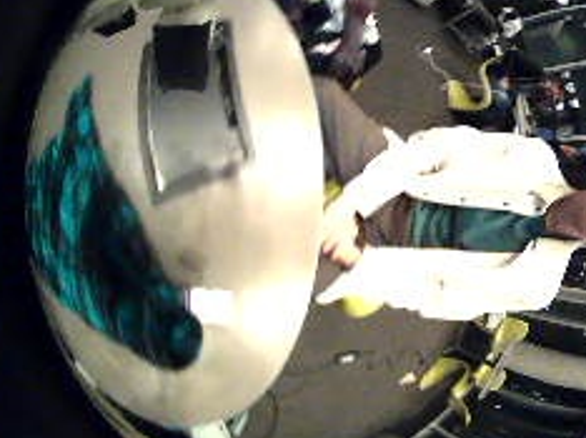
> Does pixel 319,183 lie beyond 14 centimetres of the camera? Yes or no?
yes
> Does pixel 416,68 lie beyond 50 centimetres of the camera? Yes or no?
yes
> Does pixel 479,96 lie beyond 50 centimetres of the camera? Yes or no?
yes
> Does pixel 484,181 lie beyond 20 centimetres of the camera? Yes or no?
yes
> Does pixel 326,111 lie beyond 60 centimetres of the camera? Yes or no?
no
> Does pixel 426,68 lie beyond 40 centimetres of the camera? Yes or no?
yes
